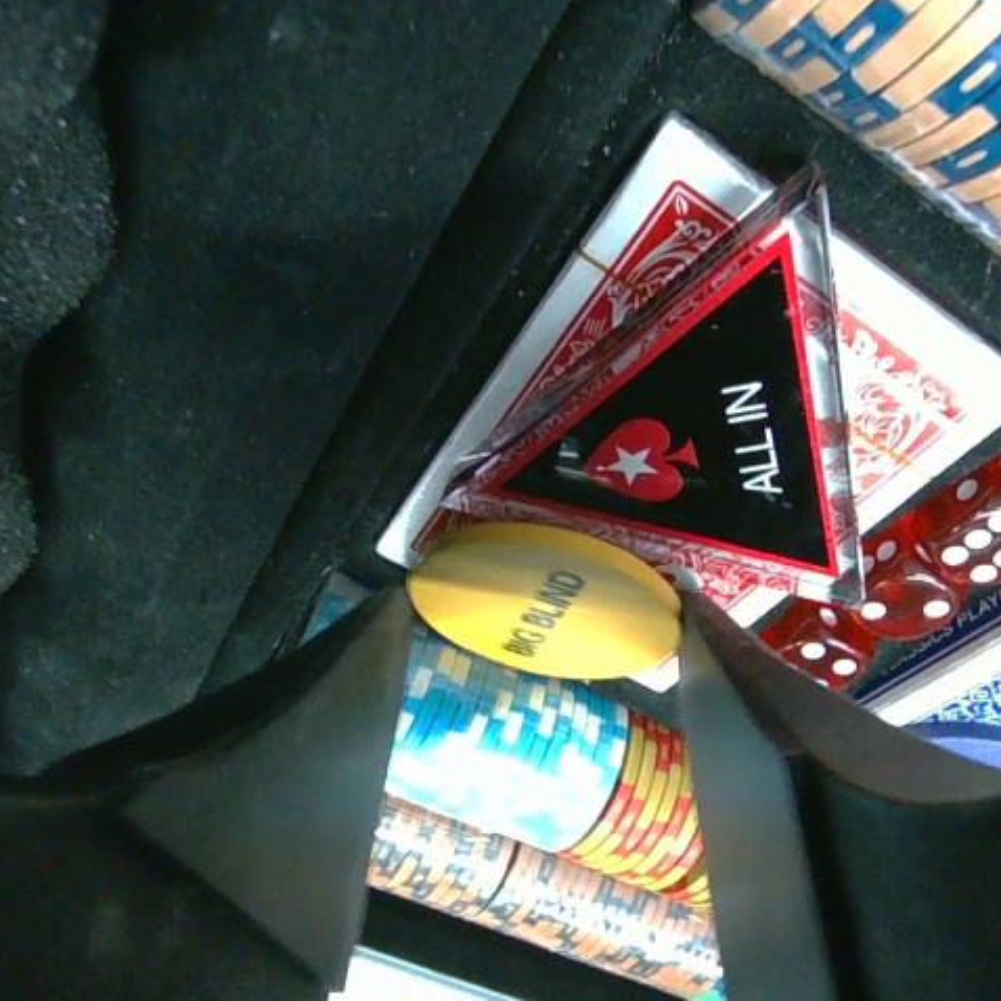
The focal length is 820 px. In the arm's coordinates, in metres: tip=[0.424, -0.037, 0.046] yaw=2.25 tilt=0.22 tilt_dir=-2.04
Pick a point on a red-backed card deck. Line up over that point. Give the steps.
Red-backed card deck: pixel (928, 382)
Spot straight below the gripper: (542, 611)
Offset right in the image ≈ 0.057 m
Offset up in the image ≈ 0.049 m
Image right, in the arm's axes = (cos(yaw), sin(yaw)) = (cos(2.25), sin(2.25)) = (-0.628, 0.778)
Image up, in the arm's axes = (-sin(yaw), cos(yaw)) = (-0.778, -0.628)
Move = offset right × image right + offset up × image up = 0.057 × (-0.628, 0.778) + 0.049 × (-0.778, -0.628) = (-0.074, 0.014) m
New position = tip + move = (0.424, -0.037) + (-0.074, 0.014) = (0.350, -0.023) m
Length of the move = √((-0.074)² + 0.014²) = 0.075 m
Lined up to begin with (within 0.02 m)? 0.075 ≥ 0.02, so no
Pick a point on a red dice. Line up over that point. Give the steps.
Red dice: pixel (991, 530)
Spot straight below the gripper: (542, 611)
Offset right in the image ≈ 0.074 m
Offset up in the image ≈ 0.023 m
Image right, in the arm's axes = (cos(yaw), sin(yaw)) = (cos(2.25), sin(2.25)) = (-0.628, 0.778)
Image up, in the arm's axes = (-sin(yaw), cos(yaw)) = (-0.778, -0.628)
Move = offset right × image right + offset up × image up = 0.074 × (-0.628, 0.778) + 0.023 × (-0.778, -0.628) = (-0.064, 0.043) m
New position = tip + move = (0.424, -0.037) + (-0.064, 0.043) = (0.360, 0.006) m
Length of the move = √((-0.064)² + 0.043²) = 0.077 m
Lined up to begin with (within 0.02 m)? 0.077 ≥ 0.02, so no
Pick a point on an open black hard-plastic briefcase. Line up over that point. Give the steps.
Open black hard-plastic briefcase: pixel (218, 310)
Spot straight below the gripper: (542, 611)
Offset right in the image ≈ -0.026 m
Offset up in the image ≈ 0.073 m
Image right, in the arm's axes = (cos(yaw), sin(yaw)) = (cos(2.25), sin(2.25)) = (-0.628, 0.778)
Image up, in the arm's axes = (-sin(yaw), cos(yaw)) = (-0.778, -0.628)
Move = offset right × image right + offset up × image up = -0.026 × (-0.628, 0.778) + 0.073 × (-0.778, -0.628) = (-0.040, -0.066) m
New position = tip + move = (0.424, -0.037) + (-0.040, -0.066) = (0.384, -0.103) m
Length of the move = √((-0.040)² + (-0.066)²) = 0.077 m
Lined up to begin with (within 0.02 m)? 0.077 ≥ 0.02, so no
